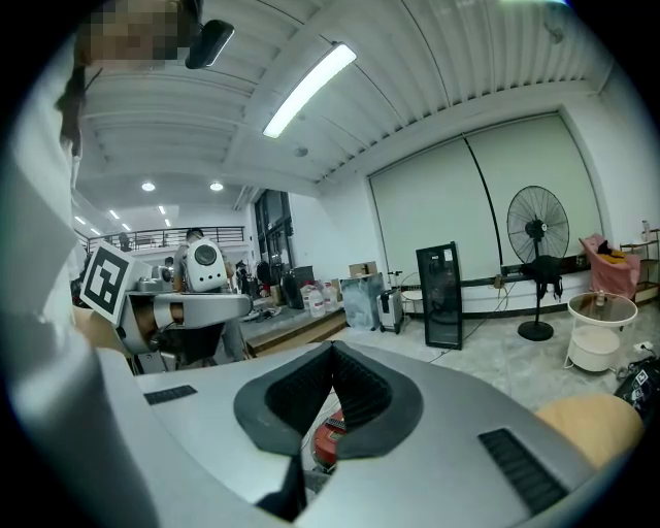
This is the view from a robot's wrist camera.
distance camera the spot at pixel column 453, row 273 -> 121.9 cm
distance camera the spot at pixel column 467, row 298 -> 166.2 cm
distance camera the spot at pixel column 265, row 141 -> 174.2 cm
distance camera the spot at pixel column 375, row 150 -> 219.7 cm
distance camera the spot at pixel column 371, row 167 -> 242.7 cm
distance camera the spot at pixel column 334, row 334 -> 227.0 cm
